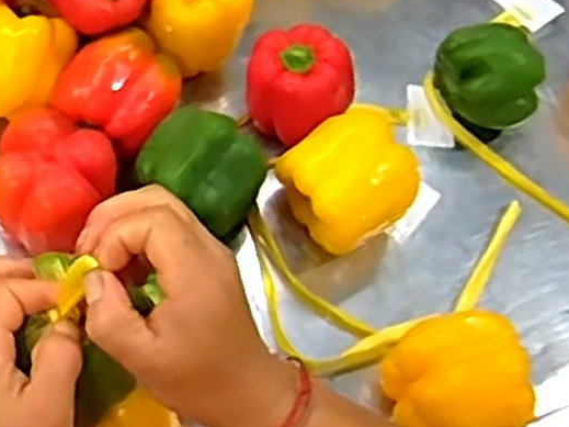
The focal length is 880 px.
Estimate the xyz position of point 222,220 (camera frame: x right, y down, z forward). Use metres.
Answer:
(-0.046, 0.005, 0.639)

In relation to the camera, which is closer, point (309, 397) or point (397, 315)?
point (309, 397)

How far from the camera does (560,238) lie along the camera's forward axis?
30.05 inches

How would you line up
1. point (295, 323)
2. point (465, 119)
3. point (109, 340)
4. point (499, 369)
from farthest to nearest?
point (465, 119), point (295, 323), point (499, 369), point (109, 340)

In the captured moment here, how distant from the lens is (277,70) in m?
0.70

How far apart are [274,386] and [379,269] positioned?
325 millimetres

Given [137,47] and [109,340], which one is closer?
[109,340]

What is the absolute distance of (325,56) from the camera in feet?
2.34

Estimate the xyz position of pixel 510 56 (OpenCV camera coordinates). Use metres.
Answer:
(0.180, -0.127, 0.739)

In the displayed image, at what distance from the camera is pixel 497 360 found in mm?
617

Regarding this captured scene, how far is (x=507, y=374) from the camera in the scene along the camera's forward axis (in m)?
0.61

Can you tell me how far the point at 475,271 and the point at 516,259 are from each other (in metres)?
0.04

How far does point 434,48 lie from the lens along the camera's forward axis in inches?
31.99

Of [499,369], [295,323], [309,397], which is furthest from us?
[295,323]

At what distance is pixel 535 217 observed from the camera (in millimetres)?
766

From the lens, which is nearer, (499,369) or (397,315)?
(499,369)

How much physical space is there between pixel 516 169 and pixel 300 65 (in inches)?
8.39

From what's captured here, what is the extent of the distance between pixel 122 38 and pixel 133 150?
87mm

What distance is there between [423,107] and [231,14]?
201mm

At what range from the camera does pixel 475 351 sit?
619 millimetres

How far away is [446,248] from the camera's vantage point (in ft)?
2.42

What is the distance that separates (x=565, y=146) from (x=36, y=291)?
565mm

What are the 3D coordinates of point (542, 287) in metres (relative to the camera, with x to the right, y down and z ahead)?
(0.208, 0.060, 0.750)
